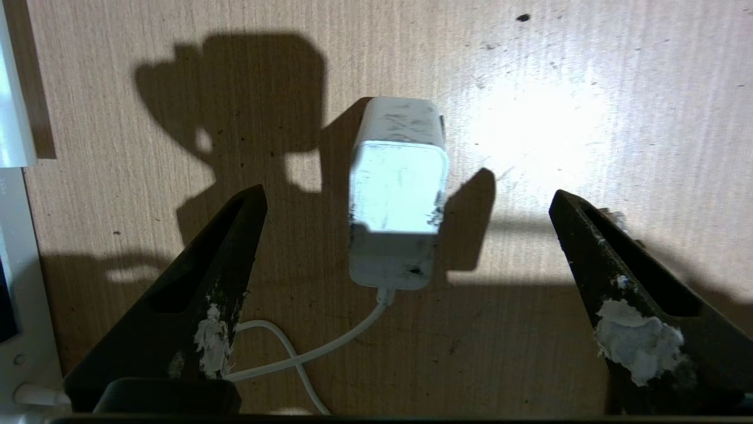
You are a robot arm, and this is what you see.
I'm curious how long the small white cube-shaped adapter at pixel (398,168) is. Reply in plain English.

Best guess, 72 millimeters.

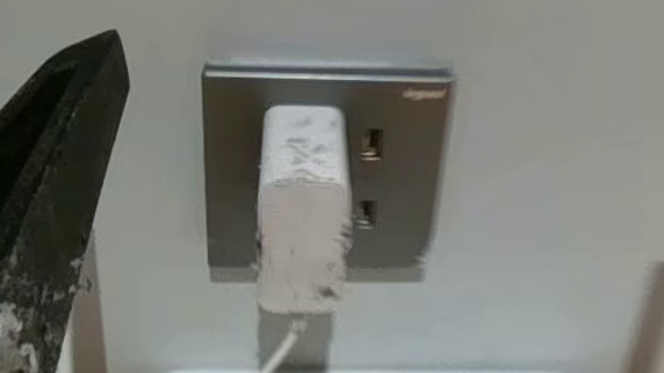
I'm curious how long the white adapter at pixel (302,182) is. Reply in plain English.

Best guess, 73 millimeters.

